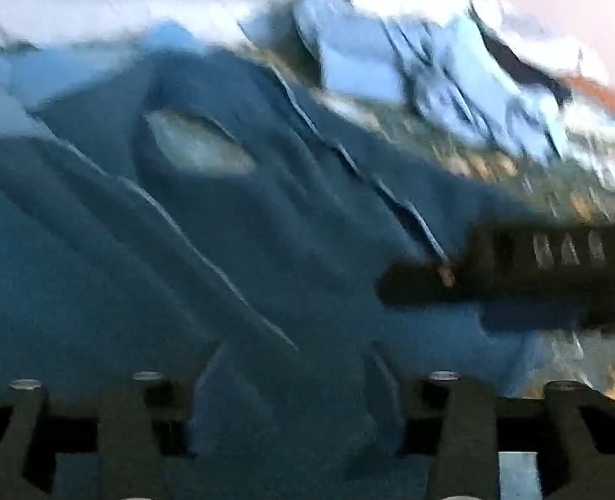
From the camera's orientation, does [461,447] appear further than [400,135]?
No

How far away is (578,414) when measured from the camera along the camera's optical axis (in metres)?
0.083

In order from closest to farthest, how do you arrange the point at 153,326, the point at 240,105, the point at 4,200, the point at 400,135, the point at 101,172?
the point at 153,326 → the point at 4,200 → the point at 101,172 → the point at 240,105 → the point at 400,135

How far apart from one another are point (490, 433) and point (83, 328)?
0.208 m

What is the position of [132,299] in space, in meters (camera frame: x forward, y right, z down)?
(0.262, -0.085, 0.025)

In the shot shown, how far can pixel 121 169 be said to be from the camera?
1.095 feet

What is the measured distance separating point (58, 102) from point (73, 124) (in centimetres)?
4.4

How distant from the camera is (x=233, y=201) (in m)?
0.355

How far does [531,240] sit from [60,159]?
11.15 inches

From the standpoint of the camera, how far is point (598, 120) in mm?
839

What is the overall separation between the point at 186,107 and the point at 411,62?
0.273 m

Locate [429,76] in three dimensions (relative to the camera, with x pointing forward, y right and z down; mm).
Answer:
(591, 137, -192)

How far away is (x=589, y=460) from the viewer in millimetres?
68

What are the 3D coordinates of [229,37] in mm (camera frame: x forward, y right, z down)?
(657, -98, -264)

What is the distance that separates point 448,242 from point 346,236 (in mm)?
73

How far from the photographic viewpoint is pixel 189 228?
320mm

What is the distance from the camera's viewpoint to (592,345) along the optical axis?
364mm

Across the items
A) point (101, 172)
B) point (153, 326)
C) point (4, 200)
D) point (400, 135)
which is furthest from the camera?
point (400, 135)

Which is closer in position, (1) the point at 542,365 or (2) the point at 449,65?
(1) the point at 542,365

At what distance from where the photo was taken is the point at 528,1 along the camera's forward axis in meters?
2.207

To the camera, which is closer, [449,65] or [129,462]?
[129,462]

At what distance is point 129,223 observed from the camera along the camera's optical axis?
0.301 m

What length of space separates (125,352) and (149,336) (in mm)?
15
